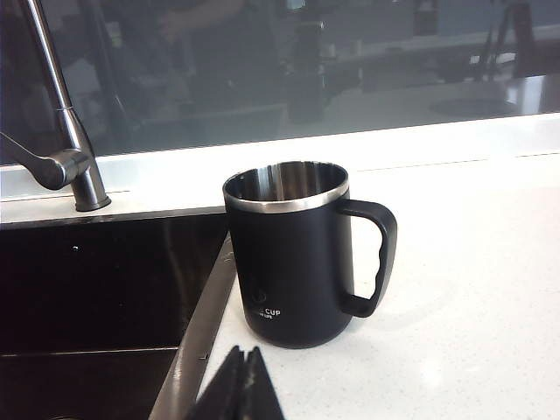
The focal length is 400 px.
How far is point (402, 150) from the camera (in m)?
0.594
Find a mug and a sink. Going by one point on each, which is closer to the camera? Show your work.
Mug: pixel (294, 254), depth ≈ 23.9 cm
Sink: pixel (97, 280), depth ≈ 53.0 cm
Comparison: 23.9 < 53.0
Closer: mug
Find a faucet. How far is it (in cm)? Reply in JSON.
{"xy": [62, 105], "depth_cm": 53.6}
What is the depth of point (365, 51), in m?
0.561
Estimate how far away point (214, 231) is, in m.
0.502
